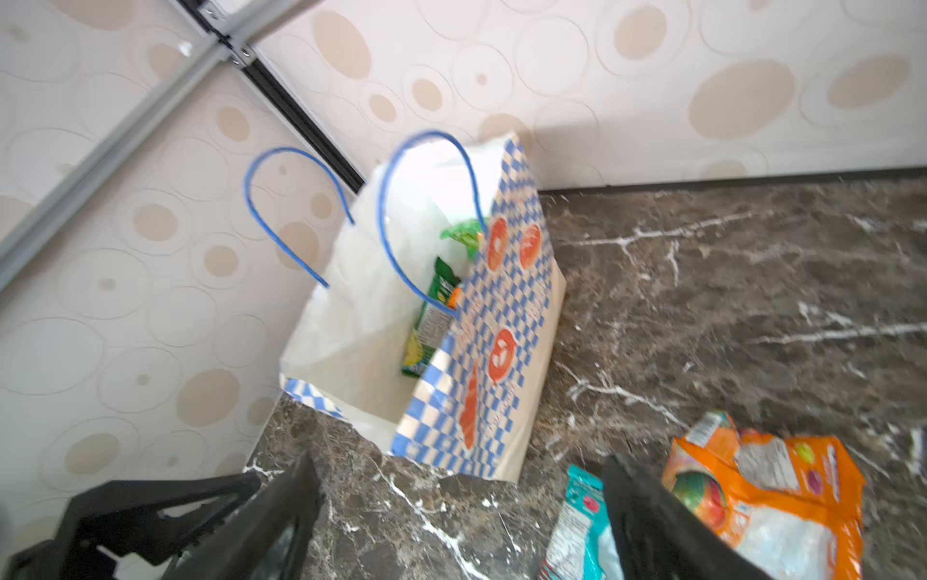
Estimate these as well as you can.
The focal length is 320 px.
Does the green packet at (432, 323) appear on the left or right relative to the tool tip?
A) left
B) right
A)
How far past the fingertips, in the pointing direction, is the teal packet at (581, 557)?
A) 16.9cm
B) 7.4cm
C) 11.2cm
C)
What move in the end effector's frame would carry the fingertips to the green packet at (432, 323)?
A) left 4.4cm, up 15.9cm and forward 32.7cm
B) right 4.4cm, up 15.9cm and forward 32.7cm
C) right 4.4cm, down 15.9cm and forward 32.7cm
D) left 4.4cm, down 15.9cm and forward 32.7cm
D)
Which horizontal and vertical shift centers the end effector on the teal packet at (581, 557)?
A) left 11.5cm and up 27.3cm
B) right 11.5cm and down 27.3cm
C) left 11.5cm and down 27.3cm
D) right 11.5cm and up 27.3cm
B)
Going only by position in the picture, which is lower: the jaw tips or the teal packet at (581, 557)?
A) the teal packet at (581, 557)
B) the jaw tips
A)
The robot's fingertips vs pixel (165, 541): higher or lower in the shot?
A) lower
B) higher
B)
